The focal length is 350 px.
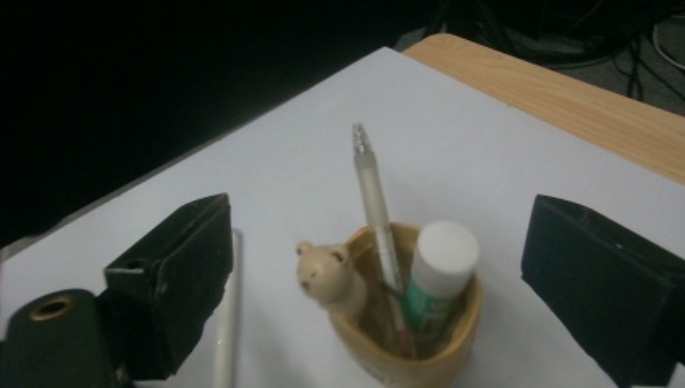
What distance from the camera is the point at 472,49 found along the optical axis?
45.3cm

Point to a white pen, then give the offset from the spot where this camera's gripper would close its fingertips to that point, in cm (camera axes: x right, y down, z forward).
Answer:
(226, 322), offset (-9.1, 8.6, 13.9)

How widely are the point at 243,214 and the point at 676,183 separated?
34.4 centimetres

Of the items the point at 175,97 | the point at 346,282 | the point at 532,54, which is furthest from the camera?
the point at 532,54

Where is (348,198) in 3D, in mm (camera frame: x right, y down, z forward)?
(5, 4, 314)

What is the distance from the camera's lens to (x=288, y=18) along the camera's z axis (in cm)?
65.6

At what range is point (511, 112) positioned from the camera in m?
0.337

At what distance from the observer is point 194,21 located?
56.2cm

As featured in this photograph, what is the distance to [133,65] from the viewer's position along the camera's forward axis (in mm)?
540

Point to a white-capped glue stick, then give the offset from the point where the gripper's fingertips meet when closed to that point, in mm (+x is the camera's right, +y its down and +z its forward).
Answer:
(438, 270), offset (30, 24, 29)

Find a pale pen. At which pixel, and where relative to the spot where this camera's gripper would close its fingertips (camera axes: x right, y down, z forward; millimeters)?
[374,194], offset (7, -6, 67)

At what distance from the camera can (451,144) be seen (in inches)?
12.87

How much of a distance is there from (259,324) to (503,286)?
0.172 m

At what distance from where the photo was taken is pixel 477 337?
8.54 inches

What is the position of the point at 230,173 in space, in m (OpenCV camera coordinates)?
(-0.118, -0.021, 0.372)

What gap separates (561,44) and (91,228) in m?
1.597

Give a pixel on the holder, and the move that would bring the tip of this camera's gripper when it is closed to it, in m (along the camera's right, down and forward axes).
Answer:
[420,346], offset (0.033, 0.074, 0.072)

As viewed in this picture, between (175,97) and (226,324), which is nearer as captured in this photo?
(226,324)

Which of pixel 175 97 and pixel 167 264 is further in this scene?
pixel 175 97

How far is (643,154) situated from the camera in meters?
0.298

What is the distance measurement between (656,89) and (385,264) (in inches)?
58.92
